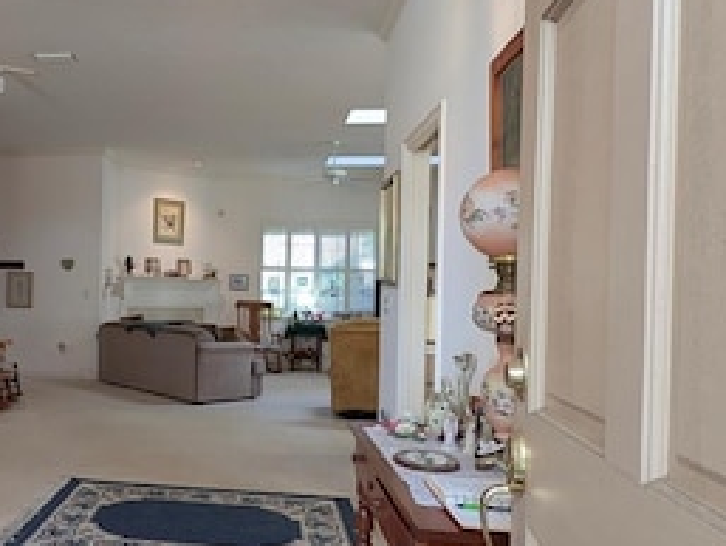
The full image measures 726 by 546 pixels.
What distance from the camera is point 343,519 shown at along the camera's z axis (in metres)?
3.75

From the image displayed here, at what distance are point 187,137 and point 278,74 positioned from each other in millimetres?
2522

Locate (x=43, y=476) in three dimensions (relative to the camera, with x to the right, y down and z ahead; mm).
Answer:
(-1880, 1210, 3986)

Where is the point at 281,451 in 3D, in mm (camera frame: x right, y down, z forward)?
(-617, 1267, 5209)

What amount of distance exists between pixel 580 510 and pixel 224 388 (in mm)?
6666

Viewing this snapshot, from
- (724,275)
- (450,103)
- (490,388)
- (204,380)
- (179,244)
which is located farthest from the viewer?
(179,244)

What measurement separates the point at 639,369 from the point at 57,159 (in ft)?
28.9

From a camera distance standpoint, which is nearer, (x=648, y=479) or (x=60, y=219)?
(x=648, y=479)

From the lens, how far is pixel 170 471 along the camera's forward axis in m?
4.39

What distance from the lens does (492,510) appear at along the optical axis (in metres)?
1.74

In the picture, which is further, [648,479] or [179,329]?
[179,329]

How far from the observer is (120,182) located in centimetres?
910

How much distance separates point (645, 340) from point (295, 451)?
4764 mm

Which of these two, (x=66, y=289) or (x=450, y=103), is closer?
(x=450, y=103)

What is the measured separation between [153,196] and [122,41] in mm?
5225

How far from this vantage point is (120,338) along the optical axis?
7.90 meters

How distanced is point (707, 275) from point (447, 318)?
2.16 metres

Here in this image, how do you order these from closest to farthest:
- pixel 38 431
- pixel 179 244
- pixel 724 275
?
pixel 724 275, pixel 38 431, pixel 179 244

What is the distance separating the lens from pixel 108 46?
4.72 meters

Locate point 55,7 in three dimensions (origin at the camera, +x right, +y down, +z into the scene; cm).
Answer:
(-178, -155, 397)

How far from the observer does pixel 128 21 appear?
4.27 metres

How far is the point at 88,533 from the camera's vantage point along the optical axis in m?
3.13

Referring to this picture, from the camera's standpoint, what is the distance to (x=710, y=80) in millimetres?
635
